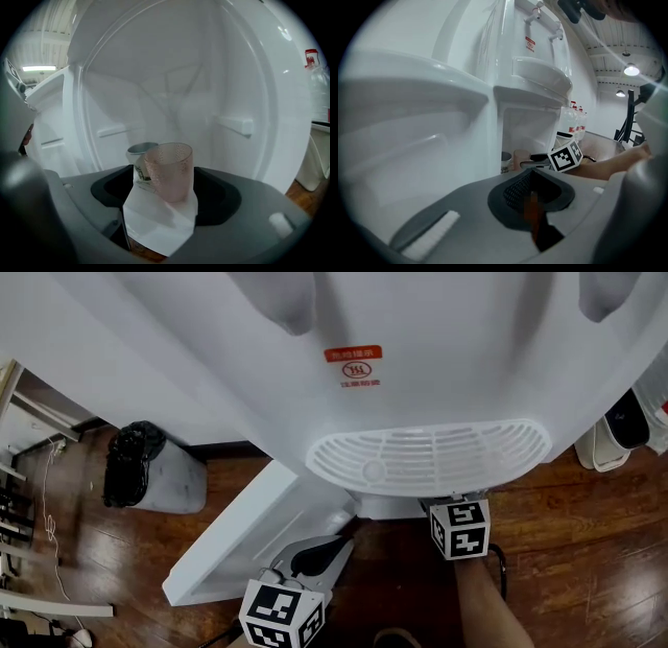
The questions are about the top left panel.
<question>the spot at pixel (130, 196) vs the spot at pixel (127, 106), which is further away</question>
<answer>The spot at pixel (127, 106)</answer>
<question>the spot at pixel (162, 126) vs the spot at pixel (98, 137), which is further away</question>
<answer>The spot at pixel (162, 126)</answer>
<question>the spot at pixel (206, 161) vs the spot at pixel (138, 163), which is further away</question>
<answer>The spot at pixel (206, 161)</answer>
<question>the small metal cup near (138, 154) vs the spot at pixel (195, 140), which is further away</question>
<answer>The spot at pixel (195, 140)</answer>
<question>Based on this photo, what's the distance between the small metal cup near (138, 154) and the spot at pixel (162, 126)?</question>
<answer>0.108 m</answer>
